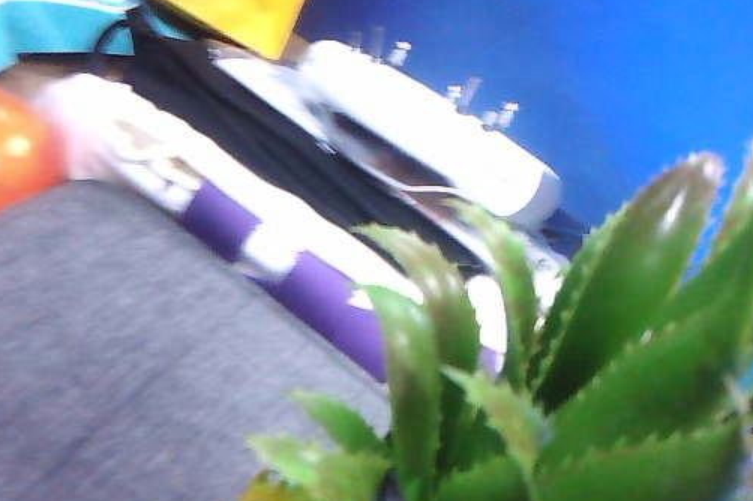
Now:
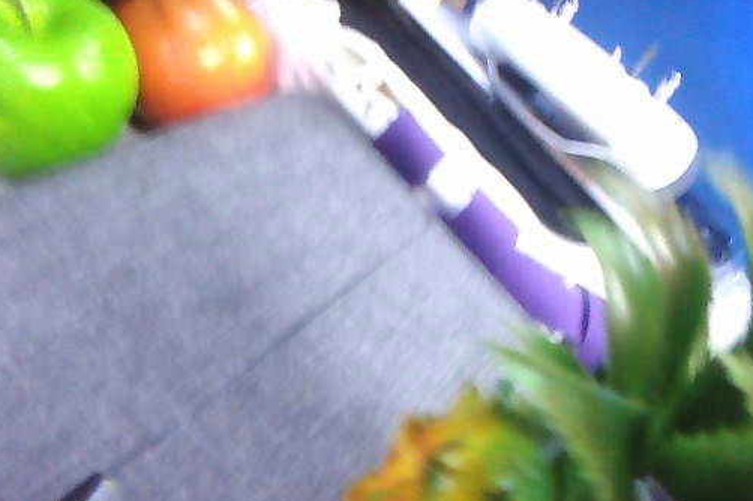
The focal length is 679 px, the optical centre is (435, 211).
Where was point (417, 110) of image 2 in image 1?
[224, 180]
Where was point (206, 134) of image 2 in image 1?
out of view
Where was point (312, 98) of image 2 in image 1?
[104, 184]
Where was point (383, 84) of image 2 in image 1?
[178, 160]
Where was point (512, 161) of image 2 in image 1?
[352, 213]
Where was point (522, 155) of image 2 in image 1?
[362, 205]
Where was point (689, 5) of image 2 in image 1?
[528, 30]
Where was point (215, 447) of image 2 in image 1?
out of view
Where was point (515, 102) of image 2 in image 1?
[355, 150]
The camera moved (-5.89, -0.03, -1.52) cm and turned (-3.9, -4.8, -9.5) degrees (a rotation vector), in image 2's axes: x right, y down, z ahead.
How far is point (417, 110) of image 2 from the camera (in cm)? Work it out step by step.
Match in image 1: (224, 180)
Lens distortion: small
With the camera's turn undone = (224, 180) rotated by (3.9, 4.8, 9.5) degrees = (295, 105)
Shift in x = 295 - 417 = -122 px
Pixels from centre = 295 - 435 = -140 px
Depth = (focal length * move right - pixels from centre * move ahead) / shift = (679 * (-5.89) - (-140) * (-1.52)) / (-122) = (-3999.31 - 212.8) / (-122) = -4212.11 / (-122) = 34.5 cm
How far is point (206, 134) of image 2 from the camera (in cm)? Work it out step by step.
Match in image 1: out of view, so can't triangulate
Depth: about 28.0 cm
